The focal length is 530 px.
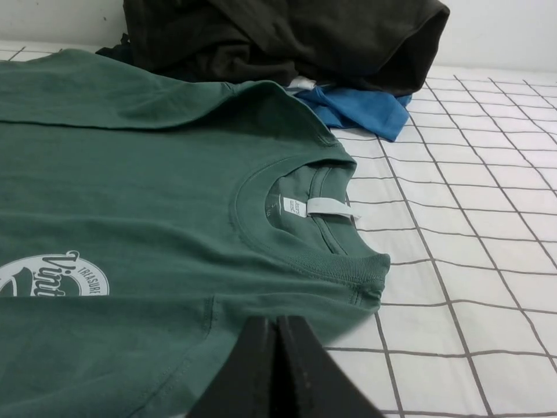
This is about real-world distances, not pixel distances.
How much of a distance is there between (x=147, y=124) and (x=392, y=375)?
35.2cm

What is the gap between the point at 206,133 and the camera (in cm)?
53.2

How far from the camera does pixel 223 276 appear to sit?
1.158 feet

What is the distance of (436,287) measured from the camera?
369 millimetres

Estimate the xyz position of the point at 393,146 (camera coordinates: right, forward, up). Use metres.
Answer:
(0.118, 0.549, 0.064)

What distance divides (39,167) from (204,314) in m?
0.227

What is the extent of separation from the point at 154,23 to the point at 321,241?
0.369 m

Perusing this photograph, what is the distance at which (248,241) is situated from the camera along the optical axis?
15.34 inches

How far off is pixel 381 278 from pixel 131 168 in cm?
23.7

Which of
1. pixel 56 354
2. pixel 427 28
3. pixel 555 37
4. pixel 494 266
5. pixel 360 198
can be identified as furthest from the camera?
pixel 555 37

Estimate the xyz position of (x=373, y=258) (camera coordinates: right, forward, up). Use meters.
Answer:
(0.068, 0.382, -0.036)

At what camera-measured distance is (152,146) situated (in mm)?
501

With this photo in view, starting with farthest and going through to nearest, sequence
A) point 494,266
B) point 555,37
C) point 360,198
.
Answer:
point 555,37 → point 360,198 → point 494,266

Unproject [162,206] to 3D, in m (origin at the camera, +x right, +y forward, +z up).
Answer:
(-0.093, 0.417, 0.002)

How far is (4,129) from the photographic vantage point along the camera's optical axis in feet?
1.624

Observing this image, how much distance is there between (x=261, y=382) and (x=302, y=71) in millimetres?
559

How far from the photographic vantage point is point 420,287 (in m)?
0.367

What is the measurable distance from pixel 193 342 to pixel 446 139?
0.390 m

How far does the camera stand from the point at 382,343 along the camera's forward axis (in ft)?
1.049

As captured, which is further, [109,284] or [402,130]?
[402,130]

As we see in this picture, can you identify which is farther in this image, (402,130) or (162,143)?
(402,130)

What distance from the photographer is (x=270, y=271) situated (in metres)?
0.364
